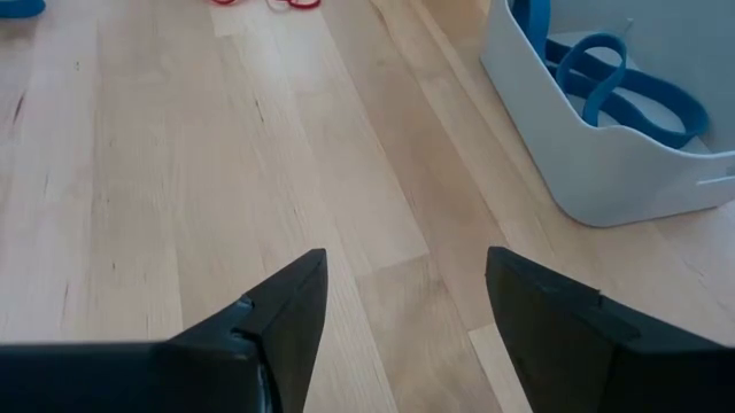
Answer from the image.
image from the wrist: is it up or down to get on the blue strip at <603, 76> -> up
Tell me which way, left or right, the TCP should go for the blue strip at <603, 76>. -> right
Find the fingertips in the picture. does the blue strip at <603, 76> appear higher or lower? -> higher
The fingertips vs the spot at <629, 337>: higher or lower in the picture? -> higher
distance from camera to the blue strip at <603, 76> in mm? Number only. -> 280
